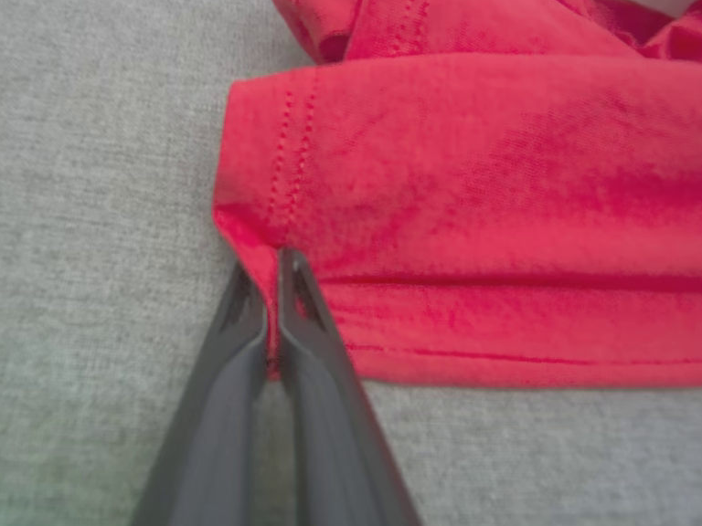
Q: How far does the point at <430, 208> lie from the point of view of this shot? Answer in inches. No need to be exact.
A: 4 inches
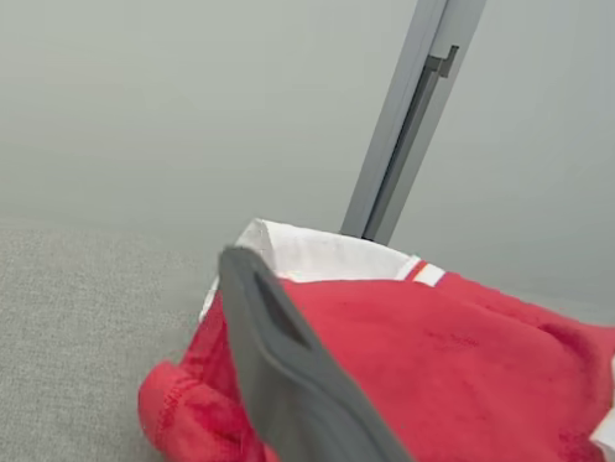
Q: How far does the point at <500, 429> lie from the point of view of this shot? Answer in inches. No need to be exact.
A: 11 inches
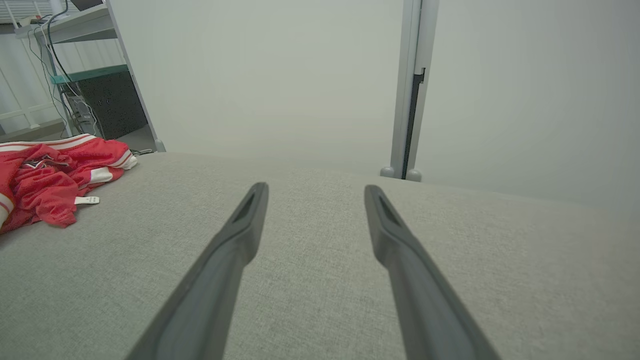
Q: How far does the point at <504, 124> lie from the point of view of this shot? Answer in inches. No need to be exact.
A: 21 inches
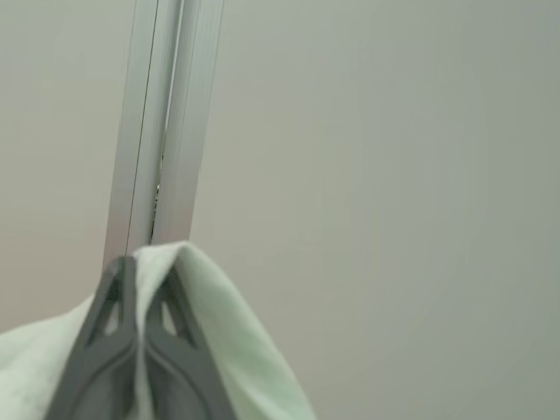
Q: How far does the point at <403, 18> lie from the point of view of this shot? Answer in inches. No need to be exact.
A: 17 inches
